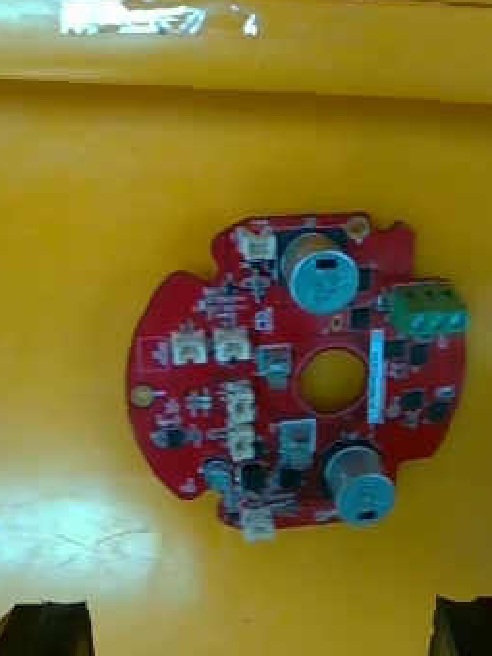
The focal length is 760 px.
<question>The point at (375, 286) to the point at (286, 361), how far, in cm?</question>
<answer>around 3 centimeters</answer>
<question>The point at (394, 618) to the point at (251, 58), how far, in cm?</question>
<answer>around 19 centimeters</answer>
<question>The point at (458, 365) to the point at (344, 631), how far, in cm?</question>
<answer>around 10 centimeters</answer>
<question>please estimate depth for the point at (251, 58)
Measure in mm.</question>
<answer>around 116 millimeters</answer>
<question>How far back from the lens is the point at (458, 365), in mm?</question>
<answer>around 207 millimeters</answer>
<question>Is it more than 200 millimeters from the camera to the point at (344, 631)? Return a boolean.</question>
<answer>true</answer>
